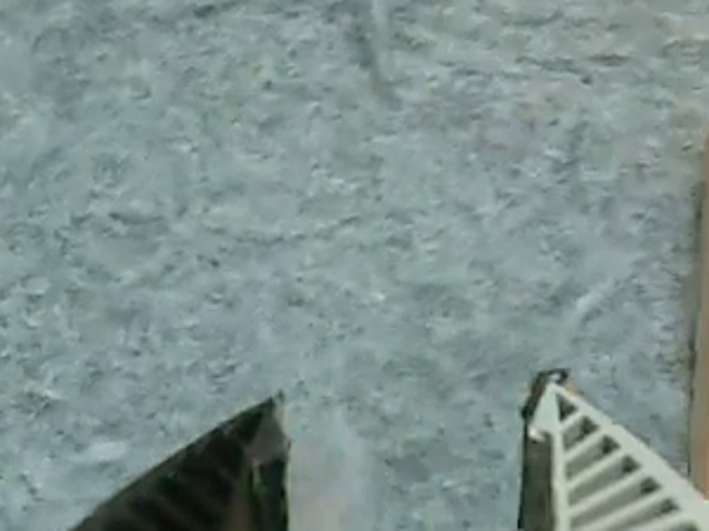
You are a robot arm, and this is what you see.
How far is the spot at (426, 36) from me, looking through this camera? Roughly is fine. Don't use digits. twenty centimetres
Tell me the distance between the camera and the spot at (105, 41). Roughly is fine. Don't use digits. twenty centimetres
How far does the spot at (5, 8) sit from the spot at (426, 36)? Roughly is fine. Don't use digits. eight centimetres
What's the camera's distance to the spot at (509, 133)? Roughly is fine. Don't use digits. nineteen centimetres
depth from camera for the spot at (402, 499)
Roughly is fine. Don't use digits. nineteen centimetres
